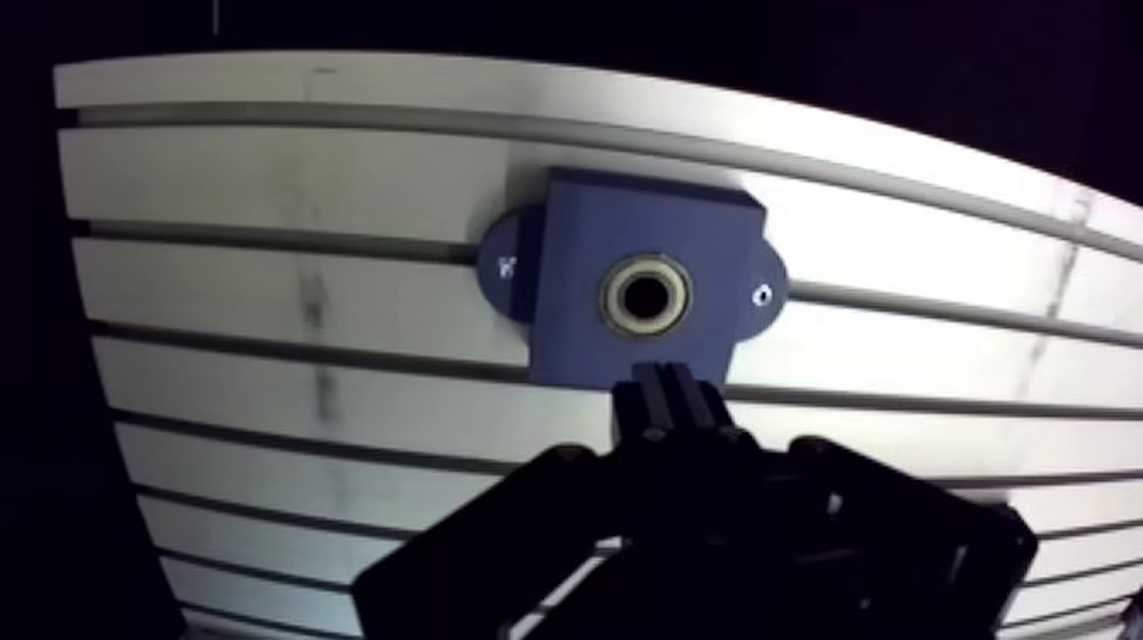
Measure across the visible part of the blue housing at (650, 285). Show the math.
True size ≈ 11.9 cm
Edges: (474, 268), (786, 299)
Apparent size = √((786 − 474)² + (299 − 268)²) = 314 px
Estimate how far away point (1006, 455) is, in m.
0.296
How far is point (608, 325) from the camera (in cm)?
22.9
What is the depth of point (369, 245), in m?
0.248
